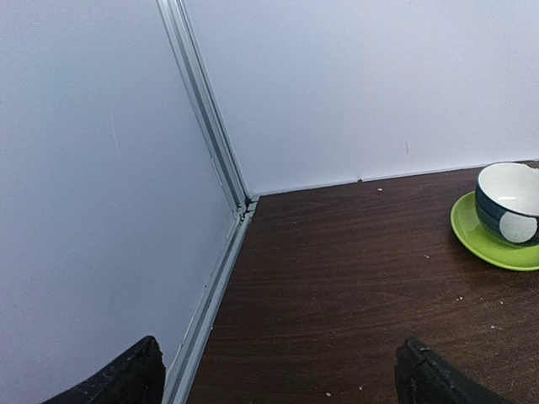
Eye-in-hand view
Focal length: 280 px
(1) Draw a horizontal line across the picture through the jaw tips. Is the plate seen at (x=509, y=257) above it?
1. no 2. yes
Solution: 2
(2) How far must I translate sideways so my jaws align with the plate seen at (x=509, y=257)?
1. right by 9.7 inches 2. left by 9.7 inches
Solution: 1
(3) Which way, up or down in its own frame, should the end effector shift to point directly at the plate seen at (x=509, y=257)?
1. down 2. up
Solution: 1
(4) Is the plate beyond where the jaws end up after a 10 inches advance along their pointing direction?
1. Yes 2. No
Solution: 2
